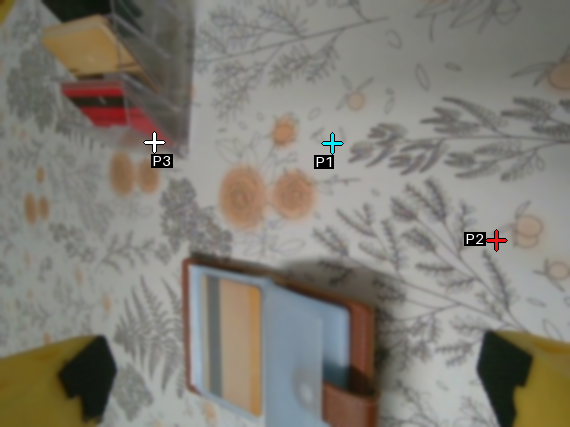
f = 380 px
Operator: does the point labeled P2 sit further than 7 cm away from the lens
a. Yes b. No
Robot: a
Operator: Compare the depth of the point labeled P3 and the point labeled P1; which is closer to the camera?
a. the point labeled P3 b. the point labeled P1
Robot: b
